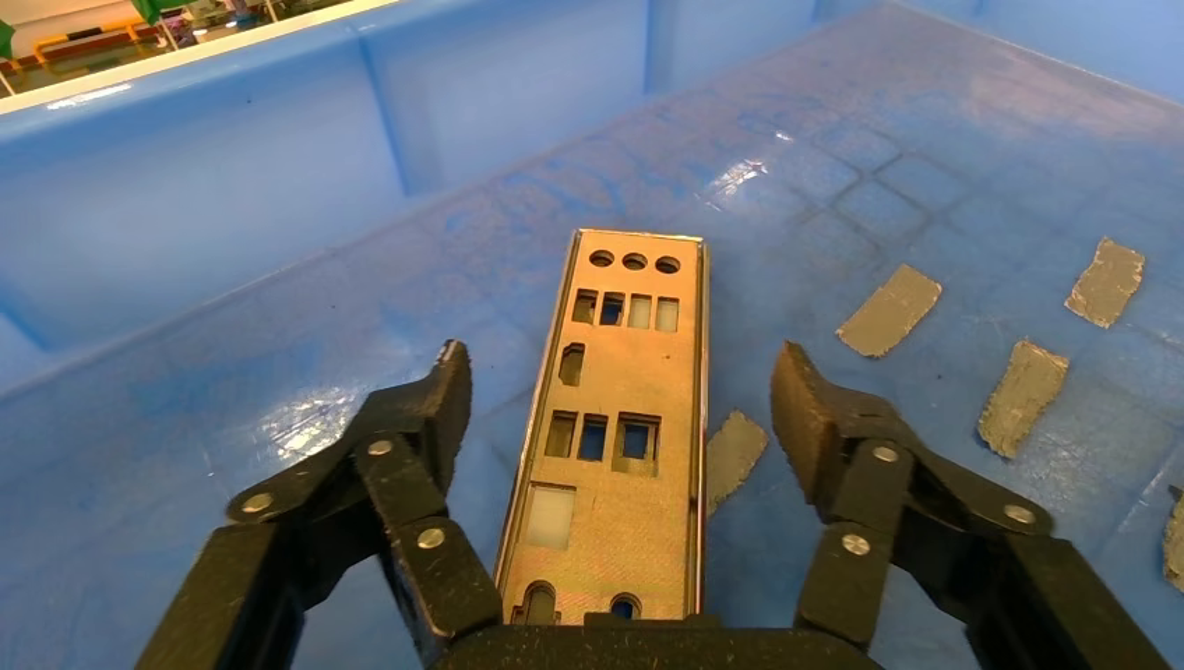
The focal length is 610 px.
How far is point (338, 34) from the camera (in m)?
0.185
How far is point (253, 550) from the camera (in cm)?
9.0
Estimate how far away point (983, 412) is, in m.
0.179
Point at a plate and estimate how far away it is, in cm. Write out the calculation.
Location: (612, 490)
Endpoints: (528, 425), (705, 431)
Span in the image = √((705 - 528)² + (431 - 425)²) = 177 px
Physical span ≈ 4.9 cm
Distance = focal length · physical span / span in the image = 610 · 4.9 / 177 = 16.9 cm
